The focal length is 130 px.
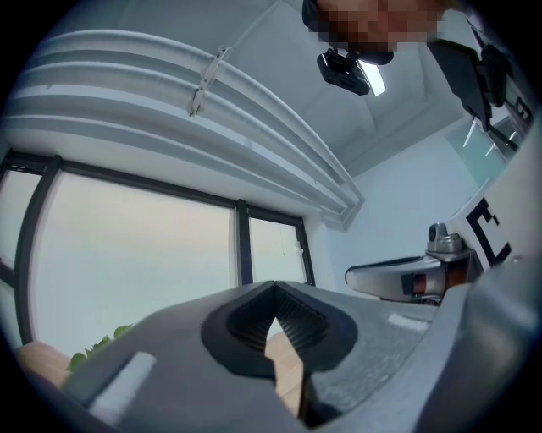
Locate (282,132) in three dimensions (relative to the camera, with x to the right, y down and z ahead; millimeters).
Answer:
(150, -1208, 1620)

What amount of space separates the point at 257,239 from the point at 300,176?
2.558ft

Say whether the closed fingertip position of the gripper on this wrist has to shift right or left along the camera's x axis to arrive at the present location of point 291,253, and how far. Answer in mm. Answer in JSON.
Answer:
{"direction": "right", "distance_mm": 209}

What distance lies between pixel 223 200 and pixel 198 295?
752 millimetres

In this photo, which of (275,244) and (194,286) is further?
(275,244)

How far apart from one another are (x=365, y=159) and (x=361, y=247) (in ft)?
5.129

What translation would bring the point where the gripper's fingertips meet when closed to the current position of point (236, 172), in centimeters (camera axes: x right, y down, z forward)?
(-26.8, -38.0, 78.8)

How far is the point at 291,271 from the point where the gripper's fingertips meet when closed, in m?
1.274

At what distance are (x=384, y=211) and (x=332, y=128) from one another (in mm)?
1658

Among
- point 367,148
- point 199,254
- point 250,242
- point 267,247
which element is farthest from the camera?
point 367,148

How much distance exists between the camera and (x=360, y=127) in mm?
1828

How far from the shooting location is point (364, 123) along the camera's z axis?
5.464 ft

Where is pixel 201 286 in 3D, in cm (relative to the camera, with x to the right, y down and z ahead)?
(-46.2, 46.0, 72.4)

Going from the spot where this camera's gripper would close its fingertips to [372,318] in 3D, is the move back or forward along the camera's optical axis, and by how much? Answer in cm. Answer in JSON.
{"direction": "back", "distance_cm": 6.6}

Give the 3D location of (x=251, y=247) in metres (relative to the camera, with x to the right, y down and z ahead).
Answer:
(-0.176, 0.258, 1.055)

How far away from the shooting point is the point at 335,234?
1698mm

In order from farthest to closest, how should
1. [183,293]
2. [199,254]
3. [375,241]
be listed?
[375,241] → [199,254] → [183,293]

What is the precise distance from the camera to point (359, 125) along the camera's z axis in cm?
179.7

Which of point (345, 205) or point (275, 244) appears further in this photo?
point (345, 205)

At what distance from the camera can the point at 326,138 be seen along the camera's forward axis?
6.790ft

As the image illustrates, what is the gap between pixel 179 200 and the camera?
0.844m

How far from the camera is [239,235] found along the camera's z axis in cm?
97.8

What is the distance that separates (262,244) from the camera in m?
1.151

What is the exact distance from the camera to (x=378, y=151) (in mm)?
1715

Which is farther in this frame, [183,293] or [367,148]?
[367,148]

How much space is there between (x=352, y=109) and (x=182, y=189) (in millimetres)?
2670

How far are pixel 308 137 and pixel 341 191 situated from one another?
1.032m
